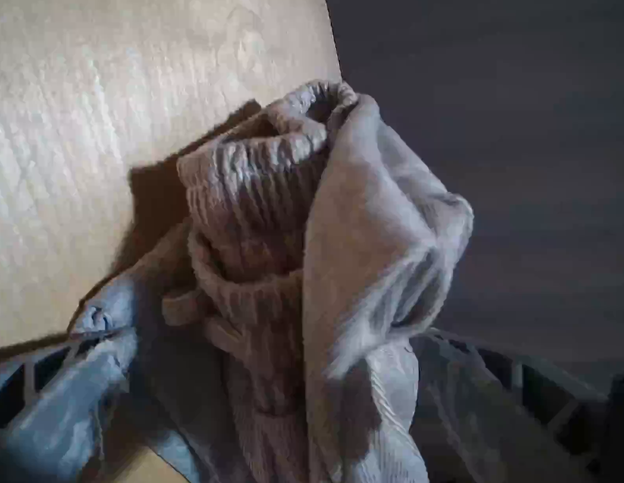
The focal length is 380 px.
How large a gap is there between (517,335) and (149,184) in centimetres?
108.2

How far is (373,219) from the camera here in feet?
0.299

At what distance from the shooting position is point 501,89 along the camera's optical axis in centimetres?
78.3

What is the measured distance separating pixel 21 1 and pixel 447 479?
159.0cm

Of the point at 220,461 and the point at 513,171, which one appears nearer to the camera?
the point at 220,461

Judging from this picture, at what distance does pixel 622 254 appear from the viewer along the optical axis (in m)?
0.829

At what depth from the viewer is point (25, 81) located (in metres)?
0.093

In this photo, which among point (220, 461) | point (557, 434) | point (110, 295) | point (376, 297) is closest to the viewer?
point (557, 434)

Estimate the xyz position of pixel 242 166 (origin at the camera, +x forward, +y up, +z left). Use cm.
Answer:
(11.1, 2.2, 2.0)

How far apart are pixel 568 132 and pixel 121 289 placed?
3.052 ft

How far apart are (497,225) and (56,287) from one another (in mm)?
954

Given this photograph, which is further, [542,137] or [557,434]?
[542,137]

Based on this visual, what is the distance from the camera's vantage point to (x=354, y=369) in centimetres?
9.1

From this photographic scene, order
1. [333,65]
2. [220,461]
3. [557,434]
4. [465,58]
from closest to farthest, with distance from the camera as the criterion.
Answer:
[557,434] < [220,461] < [333,65] < [465,58]

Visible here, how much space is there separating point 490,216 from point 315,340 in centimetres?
91.8

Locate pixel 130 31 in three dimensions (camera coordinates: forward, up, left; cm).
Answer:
(13.0, 7.9, 6.8)

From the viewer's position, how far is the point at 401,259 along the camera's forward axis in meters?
0.083

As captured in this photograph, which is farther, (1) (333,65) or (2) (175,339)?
(1) (333,65)

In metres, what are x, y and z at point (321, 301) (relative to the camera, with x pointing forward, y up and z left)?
(0.092, -0.015, -0.002)

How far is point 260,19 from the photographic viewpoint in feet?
0.739

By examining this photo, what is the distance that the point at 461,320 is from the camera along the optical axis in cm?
103.3

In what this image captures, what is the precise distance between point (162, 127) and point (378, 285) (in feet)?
0.365

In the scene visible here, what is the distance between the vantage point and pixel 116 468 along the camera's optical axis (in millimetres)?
117
